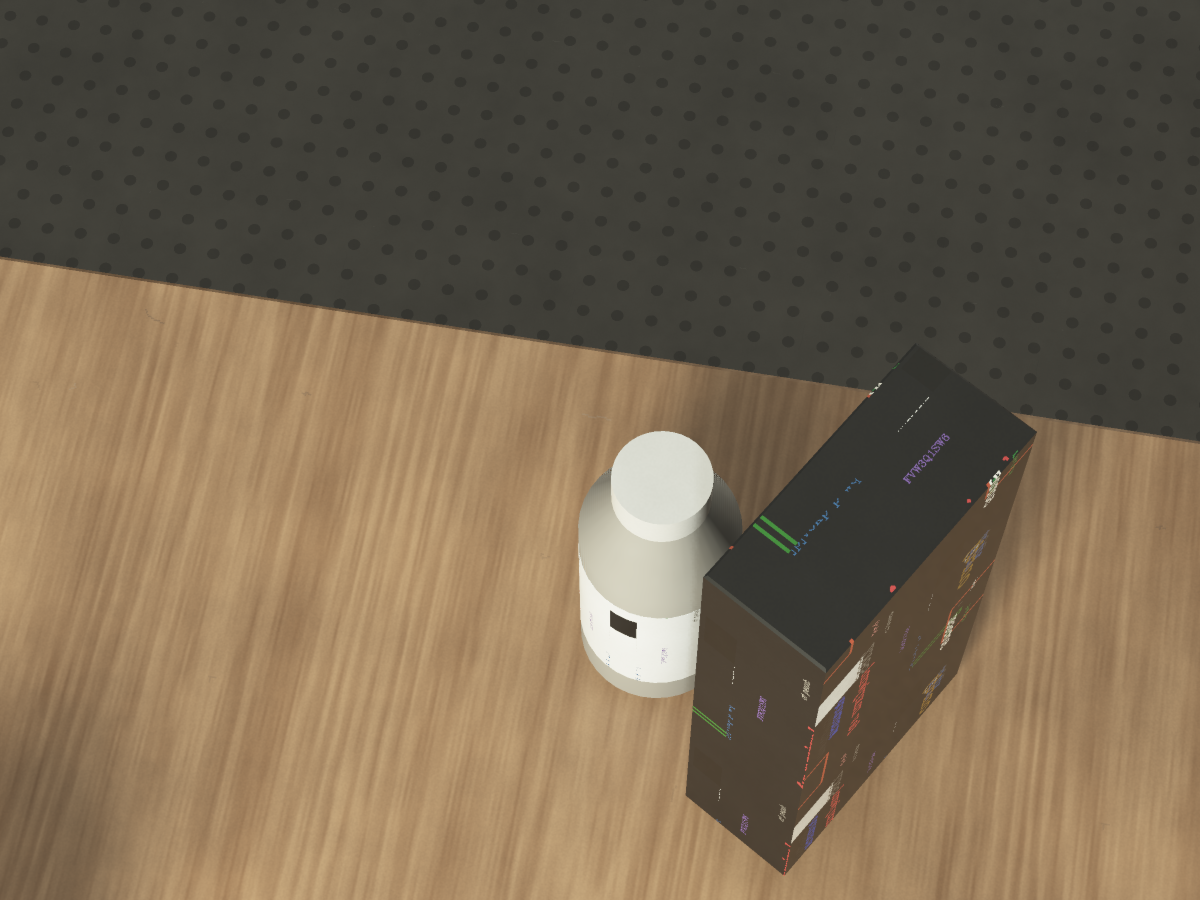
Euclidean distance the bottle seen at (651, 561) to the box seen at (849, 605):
11.5 centimeters
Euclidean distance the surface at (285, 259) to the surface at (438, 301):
11.4 centimeters
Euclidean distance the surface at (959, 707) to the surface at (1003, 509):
14.8 centimeters
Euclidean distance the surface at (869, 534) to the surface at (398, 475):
25.8 centimeters
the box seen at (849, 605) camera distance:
72.1 centimeters
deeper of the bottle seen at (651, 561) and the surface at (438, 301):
The surface at (438, 301)
